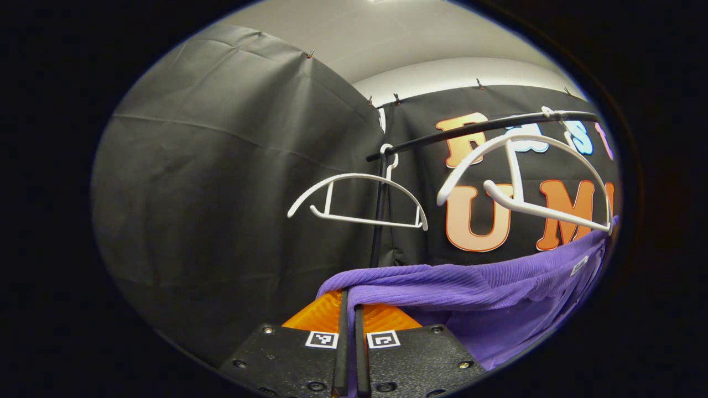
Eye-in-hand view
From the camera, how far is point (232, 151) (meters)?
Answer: around 0.323 m
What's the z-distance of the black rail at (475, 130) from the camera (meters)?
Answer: around 0.213 m
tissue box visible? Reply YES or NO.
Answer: NO
